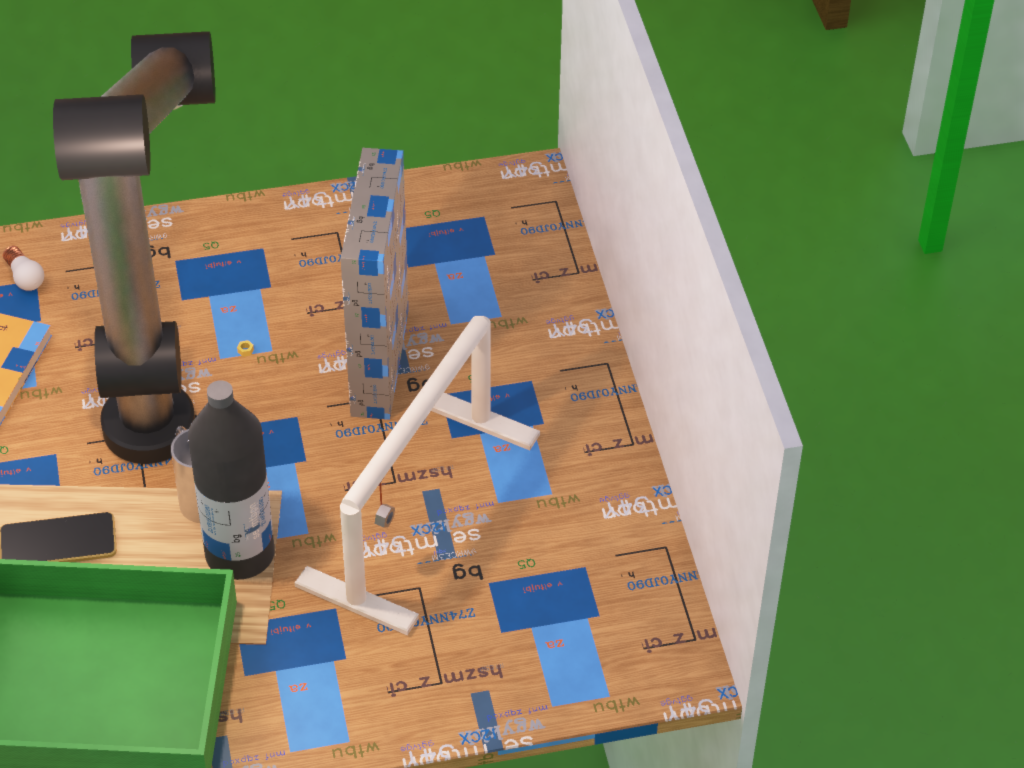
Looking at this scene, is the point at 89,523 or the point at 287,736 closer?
the point at 287,736

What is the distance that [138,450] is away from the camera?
3105 millimetres

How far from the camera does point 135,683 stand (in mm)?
2900

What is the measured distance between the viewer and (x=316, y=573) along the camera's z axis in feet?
9.850

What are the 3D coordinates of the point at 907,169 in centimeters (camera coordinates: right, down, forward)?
(80.0, -43.4, 487.2)

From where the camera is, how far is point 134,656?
2.925m

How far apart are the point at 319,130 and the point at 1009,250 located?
1.410 meters

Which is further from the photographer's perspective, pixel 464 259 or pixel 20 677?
pixel 464 259

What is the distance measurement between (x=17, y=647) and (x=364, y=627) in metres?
0.423

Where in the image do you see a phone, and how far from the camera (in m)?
(60, 538), 3.036 m

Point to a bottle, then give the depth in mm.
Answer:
(231,485), 2865 mm

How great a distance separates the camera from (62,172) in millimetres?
2745

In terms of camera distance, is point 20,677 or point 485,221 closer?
point 20,677

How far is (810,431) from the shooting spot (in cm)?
441.4

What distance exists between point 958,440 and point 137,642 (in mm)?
1953

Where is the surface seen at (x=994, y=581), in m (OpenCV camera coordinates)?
(0.841, 0.344, 4.194)

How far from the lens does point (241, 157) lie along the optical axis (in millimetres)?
4875

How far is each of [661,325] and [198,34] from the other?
0.710 m

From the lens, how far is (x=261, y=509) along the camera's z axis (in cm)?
293.2
